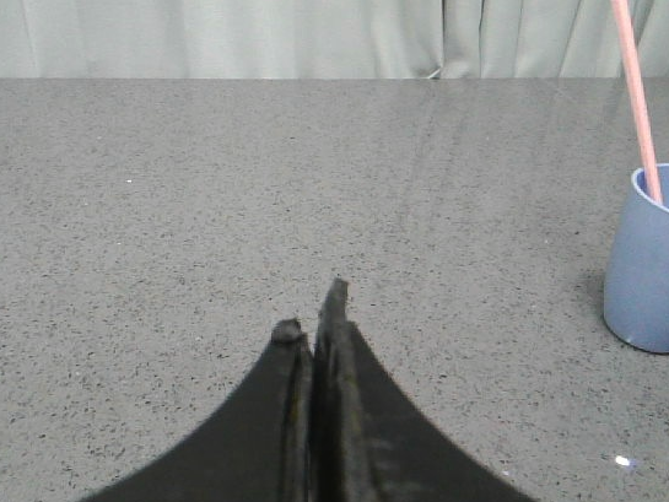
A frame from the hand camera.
Please tell me the depth of the surface at (545, 57) as seen from the camera. In m, please. Answer: 0.843
closer to camera: the surface at (128, 243) or the surface at (492, 389)? Answer: surface at (492, 389)
Looking from the camera, how much further away is the surface at (176, 255) than the surface at (614, 291), in m? Answer: 0.061
Along the viewing direction, how far away is the surface at (113, 246), in m? Answer: 0.465
